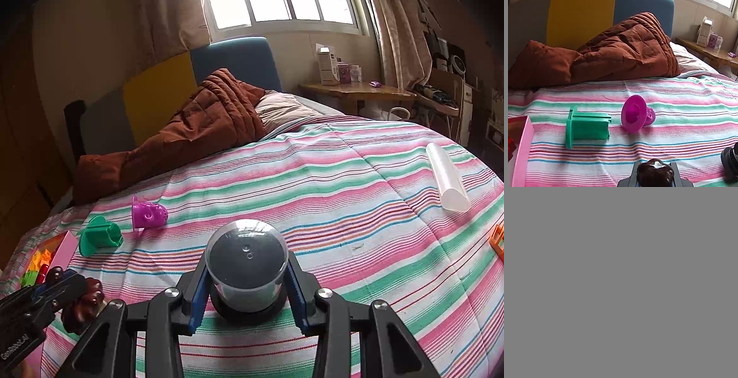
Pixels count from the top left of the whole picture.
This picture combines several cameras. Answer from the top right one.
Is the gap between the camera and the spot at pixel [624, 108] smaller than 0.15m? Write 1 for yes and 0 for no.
0

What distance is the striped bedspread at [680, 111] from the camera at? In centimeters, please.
29.5cm

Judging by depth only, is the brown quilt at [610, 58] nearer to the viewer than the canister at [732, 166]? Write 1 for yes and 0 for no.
0

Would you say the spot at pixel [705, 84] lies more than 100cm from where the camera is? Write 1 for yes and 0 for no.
0

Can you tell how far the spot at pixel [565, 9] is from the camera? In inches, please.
29.7in

